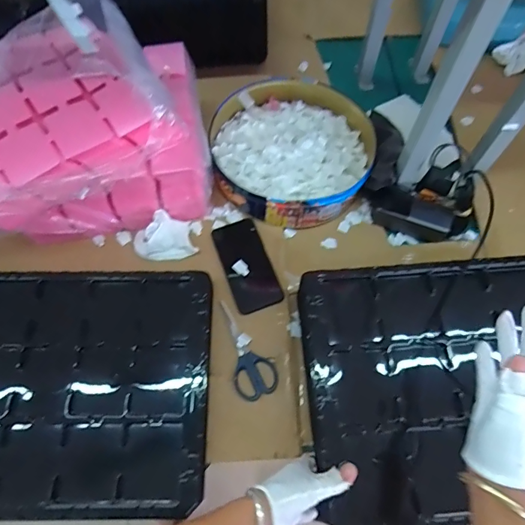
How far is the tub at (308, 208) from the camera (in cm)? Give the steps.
Opposite edges: (210, 151), (376, 151)
Actual span ≈ 31.2 cm
Span in the image = 376 - 210 = 166 px
Focal length ≈ 400 px
Distance = focal length · actual span / span in the image = 400 · 31.2 / 166 = 75.2 cm
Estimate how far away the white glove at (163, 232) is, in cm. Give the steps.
Opposite edges: (135, 234), (199, 233)
Actual span ≈ 11.3 cm
Span in the image = √((199 - 135)² + (234 - 233)²) = 64 px
Distance = focal length · actual span / span in the image = 400 · 11.3 / 64 = 70.6 cm
